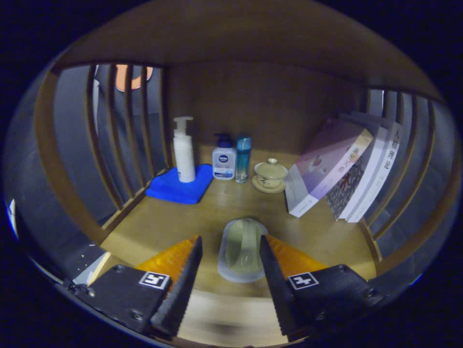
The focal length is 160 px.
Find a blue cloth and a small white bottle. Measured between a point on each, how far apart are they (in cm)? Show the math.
Blue cloth: at (167, 189), depth ≈ 33.3 cm
Small white bottle: at (224, 152), depth ≈ 37.4 cm
Difference in the image plane ≈ 16.4 cm
Depth difference = 37.4 - 33.3 = 4.1 cm
Distance = √(difference in the image plane² + depth difference²) = √(16.4² + 4.1²) = 16.9 cm
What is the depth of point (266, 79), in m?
0.28
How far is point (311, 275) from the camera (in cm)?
6.1
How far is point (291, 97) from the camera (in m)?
0.30
